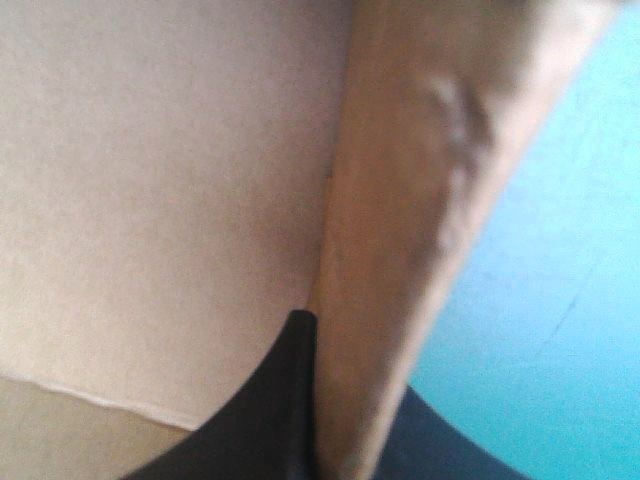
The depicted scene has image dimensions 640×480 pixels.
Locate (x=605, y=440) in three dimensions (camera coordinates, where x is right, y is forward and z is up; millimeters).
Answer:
(105, 183, -82)

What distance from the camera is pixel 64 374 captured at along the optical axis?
0.188m

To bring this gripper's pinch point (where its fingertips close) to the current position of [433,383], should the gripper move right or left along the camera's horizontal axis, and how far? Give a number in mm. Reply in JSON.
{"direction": "right", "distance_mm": 41}

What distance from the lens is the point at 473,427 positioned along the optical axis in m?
0.186

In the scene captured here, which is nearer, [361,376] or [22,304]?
[361,376]

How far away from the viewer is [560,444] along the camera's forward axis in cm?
18.5

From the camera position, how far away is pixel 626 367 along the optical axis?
0.176 meters

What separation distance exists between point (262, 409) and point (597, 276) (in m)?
0.138

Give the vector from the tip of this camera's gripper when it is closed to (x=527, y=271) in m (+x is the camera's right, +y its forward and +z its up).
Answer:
(0.070, 0.048, 0.013)

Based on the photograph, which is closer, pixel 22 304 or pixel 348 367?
pixel 348 367

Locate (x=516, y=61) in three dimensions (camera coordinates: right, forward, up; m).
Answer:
(0.058, 0.146, 0.046)

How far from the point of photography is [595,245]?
0.545 feet

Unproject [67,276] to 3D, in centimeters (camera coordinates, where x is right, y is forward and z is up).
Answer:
(-9.0, 17.8, -2.1)

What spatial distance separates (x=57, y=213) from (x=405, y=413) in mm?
144

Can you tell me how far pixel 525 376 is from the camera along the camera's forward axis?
180mm

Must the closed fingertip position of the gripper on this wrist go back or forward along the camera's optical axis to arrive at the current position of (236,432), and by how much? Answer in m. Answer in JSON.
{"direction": "back", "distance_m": 0.052}

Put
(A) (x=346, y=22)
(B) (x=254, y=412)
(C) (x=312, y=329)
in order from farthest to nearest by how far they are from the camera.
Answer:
1. (A) (x=346, y=22)
2. (C) (x=312, y=329)
3. (B) (x=254, y=412)

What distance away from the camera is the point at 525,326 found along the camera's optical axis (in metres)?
0.175

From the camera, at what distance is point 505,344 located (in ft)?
0.582

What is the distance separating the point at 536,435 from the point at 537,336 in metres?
0.040

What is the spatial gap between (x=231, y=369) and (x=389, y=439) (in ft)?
0.407

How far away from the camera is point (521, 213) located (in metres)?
0.165

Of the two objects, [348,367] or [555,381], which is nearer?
[348,367]

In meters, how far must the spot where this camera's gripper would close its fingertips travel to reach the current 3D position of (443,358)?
0.075

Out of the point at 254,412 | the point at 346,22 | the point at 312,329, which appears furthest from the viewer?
the point at 346,22

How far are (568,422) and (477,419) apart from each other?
33 mm

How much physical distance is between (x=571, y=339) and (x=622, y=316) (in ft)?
0.060
